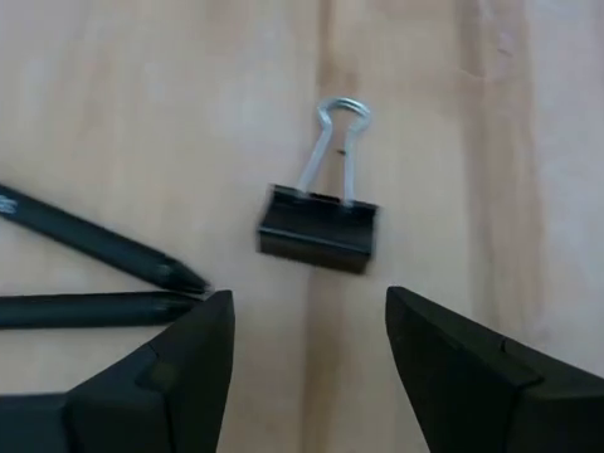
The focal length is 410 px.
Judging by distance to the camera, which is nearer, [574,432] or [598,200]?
[574,432]

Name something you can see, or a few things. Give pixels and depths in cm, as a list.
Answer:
- black binder clip (318, 233): 11.5 cm

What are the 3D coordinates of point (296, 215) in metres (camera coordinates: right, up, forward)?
(-0.002, 0.003, 0.119)

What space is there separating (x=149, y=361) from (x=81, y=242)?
6.5cm

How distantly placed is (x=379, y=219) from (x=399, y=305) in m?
0.034

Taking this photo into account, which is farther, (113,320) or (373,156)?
(373,156)

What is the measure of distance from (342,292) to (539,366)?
0.058 metres

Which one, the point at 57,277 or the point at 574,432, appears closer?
the point at 574,432

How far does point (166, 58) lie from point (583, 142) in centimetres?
13.9

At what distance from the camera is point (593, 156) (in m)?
0.132

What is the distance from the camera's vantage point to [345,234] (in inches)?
4.56

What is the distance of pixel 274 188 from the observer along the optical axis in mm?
125

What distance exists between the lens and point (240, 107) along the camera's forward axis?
135mm

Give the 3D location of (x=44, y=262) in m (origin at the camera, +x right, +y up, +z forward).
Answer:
(-0.079, -0.011, 0.119)

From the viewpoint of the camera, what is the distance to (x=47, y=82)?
5.41 inches

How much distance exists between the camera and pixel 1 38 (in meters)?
0.143

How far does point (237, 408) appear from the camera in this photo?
0.355 ft

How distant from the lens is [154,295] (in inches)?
4.37
